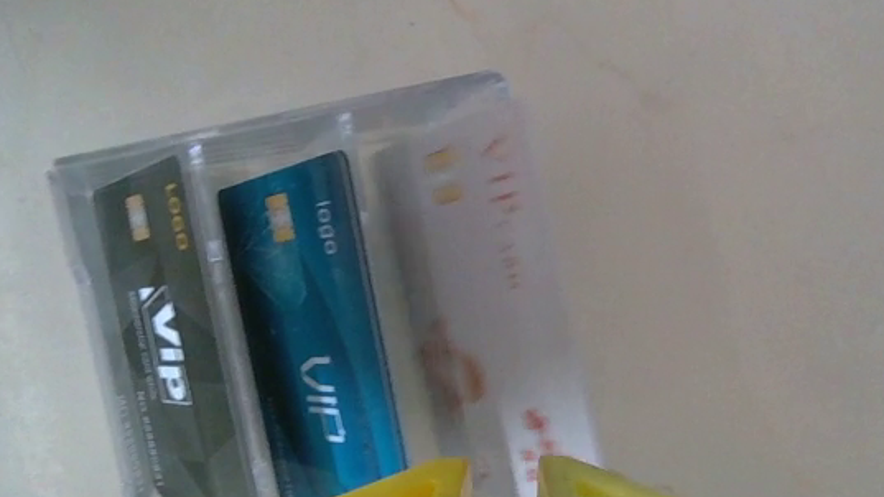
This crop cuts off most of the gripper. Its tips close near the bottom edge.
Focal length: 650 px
[request] quick check: the pocketed credit card at x=290, y=221 left or right of the tool tip
[reply] Left.
[request] How far should the end effector advance along its axis to be level with the pocketed credit card at x=290, y=221?
[reply] About 0.060 m.
[request] up/down in my cam frame to face the pocketed credit card at x=290, y=221
[reply] Up.
